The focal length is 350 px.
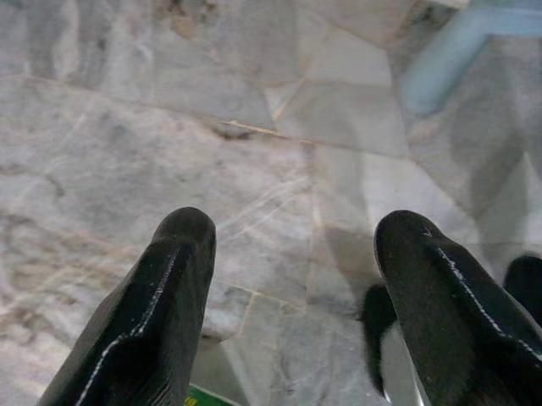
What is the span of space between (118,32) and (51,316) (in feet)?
2.098

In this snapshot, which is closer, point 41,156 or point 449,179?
point 449,179

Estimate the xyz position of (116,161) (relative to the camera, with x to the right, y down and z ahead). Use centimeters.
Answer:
(-33.6, -8.6, 72.7)

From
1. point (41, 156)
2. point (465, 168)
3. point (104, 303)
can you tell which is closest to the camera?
point (104, 303)

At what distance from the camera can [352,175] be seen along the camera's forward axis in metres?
0.655

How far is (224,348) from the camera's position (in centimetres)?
66.9

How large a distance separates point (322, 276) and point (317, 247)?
0.179 ft

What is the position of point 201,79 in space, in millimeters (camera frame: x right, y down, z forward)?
(-150, -251, 708)

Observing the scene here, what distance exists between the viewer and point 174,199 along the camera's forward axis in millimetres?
702

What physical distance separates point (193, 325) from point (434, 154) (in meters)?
0.653

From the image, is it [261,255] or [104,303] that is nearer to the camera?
[104,303]

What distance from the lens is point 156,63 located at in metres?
0.728

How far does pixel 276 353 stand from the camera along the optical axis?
0.653 metres

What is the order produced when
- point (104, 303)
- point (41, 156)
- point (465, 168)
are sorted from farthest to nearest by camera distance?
point (41, 156) > point (465, 168) > point (104, 303)

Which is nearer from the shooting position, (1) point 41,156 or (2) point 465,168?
(2) point 465,168

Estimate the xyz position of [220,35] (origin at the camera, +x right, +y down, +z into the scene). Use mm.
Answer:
(-112, -342, 706)

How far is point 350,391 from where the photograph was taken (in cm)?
63.0

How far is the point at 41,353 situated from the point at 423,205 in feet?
2.782

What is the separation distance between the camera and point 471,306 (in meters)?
0.061

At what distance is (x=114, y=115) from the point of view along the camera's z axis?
2.423ft

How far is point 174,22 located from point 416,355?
80.9 cm

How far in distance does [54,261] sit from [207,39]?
576 millimetres

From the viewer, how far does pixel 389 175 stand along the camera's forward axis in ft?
2.122
